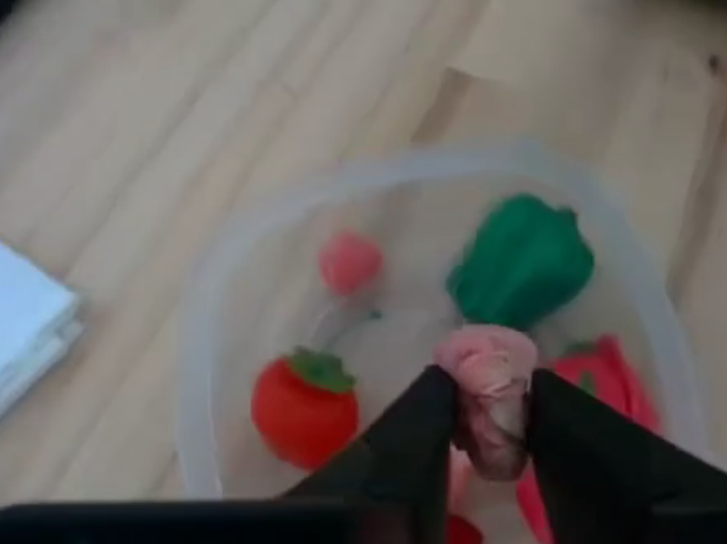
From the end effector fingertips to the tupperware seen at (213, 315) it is 16.9 cm.
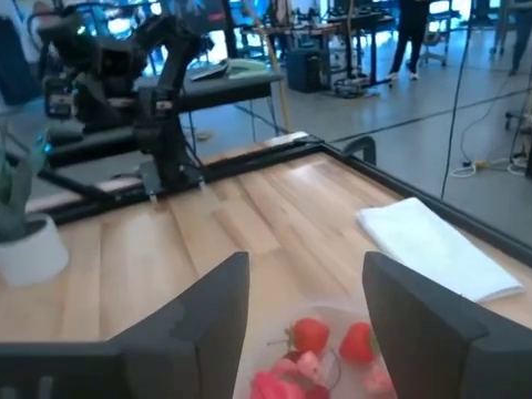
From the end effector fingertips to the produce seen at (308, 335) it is 27.5 cm.
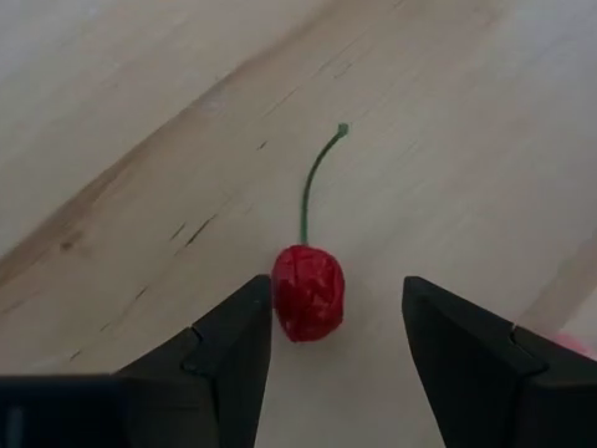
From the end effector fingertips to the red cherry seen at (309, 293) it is 0.8 cm.
